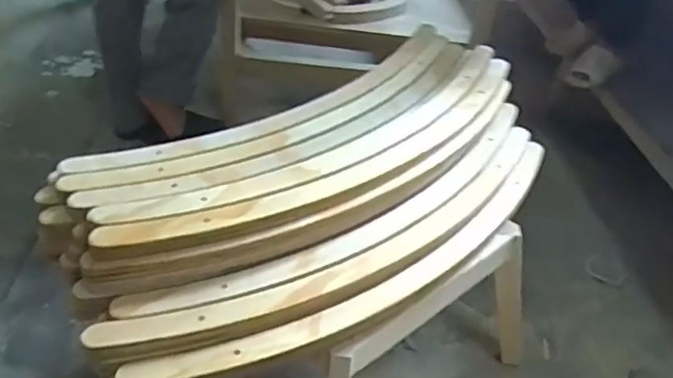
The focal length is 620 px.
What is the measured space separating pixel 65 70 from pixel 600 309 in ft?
6.282

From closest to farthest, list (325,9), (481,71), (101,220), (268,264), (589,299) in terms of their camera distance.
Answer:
(101,220), (268,264), (481,71), (589,299), (325,9)

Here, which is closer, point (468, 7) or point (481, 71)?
point (481, 71)

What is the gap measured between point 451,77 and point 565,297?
69.8 cm

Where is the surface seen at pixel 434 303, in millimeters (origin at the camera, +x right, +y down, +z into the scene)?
(157, 184, 1009)

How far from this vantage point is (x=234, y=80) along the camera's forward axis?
191.0 cm

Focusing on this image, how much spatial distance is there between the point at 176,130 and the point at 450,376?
1.055 metres

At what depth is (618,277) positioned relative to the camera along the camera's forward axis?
159.7 cm

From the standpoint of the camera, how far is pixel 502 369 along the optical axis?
1.397 metres

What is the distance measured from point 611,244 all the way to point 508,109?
594mm

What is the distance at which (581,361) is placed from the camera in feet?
4.641

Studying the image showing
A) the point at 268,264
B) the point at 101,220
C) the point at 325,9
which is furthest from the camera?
the point at 325,9

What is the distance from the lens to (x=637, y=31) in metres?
1.662

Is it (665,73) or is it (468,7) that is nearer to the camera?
(665,73)

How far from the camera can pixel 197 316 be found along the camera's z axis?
82.6 centimetres

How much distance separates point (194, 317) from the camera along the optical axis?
0.824 m

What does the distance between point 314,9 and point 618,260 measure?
112.6 centimetres

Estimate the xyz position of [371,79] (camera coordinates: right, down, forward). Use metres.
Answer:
(0.071, -0.230, 1.280)

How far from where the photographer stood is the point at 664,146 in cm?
146.9

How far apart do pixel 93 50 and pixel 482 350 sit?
1770 mm

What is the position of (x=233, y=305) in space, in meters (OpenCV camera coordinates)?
(-0.142, 0.158, 0.846)

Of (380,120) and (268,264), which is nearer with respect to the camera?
(268,264)

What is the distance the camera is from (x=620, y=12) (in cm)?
168.3
